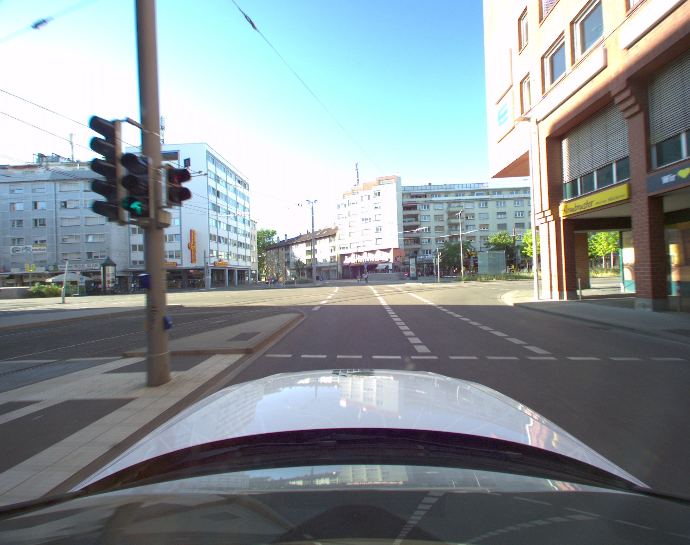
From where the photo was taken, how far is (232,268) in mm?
54037

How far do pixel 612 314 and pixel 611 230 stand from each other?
6.95m

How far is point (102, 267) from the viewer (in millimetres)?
36193

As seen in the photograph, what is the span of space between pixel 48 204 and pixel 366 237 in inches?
2263

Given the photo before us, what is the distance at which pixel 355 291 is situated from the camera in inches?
876

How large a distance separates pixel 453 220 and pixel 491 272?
3055 cm

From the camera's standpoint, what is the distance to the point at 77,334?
7592 mm

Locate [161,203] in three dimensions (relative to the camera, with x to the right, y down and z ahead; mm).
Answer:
(-2756, -966, 3772)

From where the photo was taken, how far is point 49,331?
8.40 m

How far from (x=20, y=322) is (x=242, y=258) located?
49.5m

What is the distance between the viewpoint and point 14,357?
18.0ft

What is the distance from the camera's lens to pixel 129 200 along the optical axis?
3.69 meters

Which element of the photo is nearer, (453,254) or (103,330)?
(103,330)

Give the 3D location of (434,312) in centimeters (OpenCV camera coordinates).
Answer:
(324, 158, 993)

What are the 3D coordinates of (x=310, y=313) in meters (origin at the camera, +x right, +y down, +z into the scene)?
(-1.57, 1.67, 10.36)

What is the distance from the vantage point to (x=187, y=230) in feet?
146

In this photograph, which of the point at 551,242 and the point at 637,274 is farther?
the point at 551,242

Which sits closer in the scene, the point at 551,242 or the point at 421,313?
the point at 421,313

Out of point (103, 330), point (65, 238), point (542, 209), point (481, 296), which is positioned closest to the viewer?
point (103, 330)

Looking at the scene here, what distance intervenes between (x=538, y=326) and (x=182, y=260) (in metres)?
50.5

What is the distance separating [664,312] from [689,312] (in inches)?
20.4

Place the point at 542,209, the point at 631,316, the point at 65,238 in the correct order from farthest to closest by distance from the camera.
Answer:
the point at 65,238 → the point at 542,209 → the point at 631,316

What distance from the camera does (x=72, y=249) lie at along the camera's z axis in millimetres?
41936
